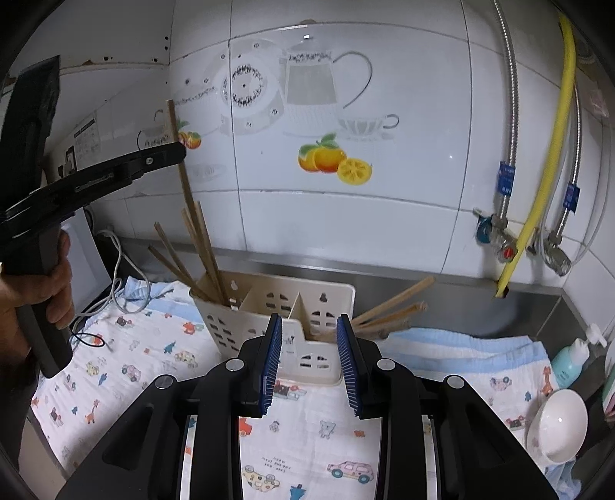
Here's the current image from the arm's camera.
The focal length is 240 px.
Between point (341, 191) and the tiled wall located at (404, 135), how far is it (cm)? Digits only.
11.6
Between the cream utensil holder located at (245, 325) and the patterned cloth located at (315, 435), how far is it (cm)? Digits only.
16.6
Between point (281, 420) and the chopsticks located at (206, 250), how far is it (cm)? Digits only.
24.3
Between point (197, 350) and point (229, 175), how far is it (cm)? Digits only.
29.1
